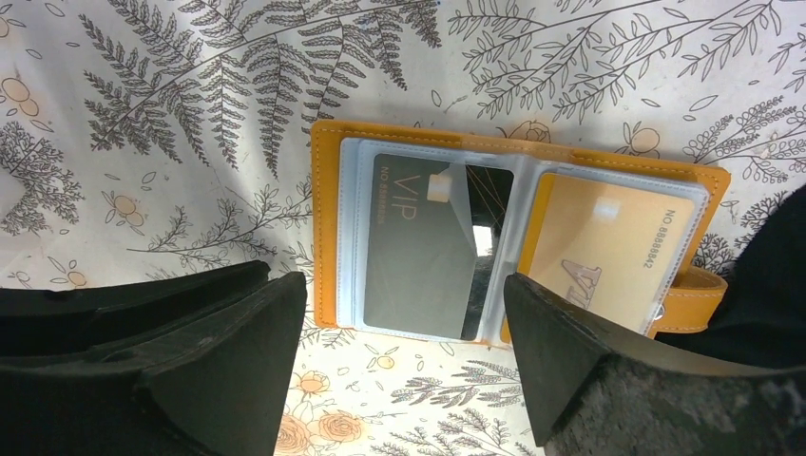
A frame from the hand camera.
If the robot picked up the gold card located at (x=608, y=247), it would carry it to the dark card located at (x=418, y=247) by moving it to the left in the frame.
Horizontal move in the image needed to bring the open card holder located at (x=329, y=237) to the gold card located at (x=608, y=247): right.
